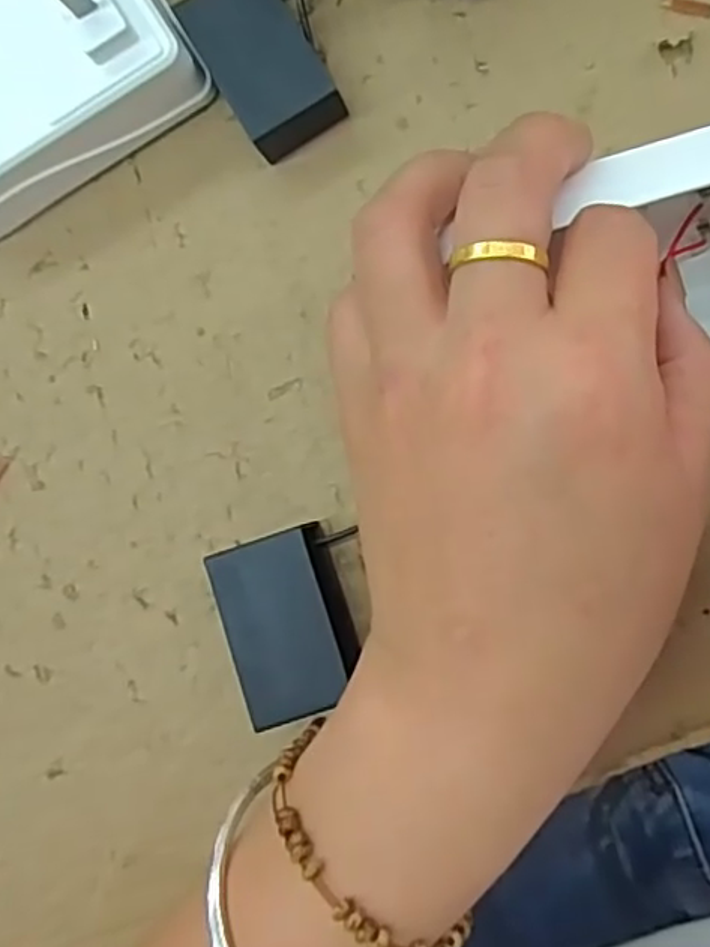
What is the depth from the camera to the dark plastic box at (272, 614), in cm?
22.5
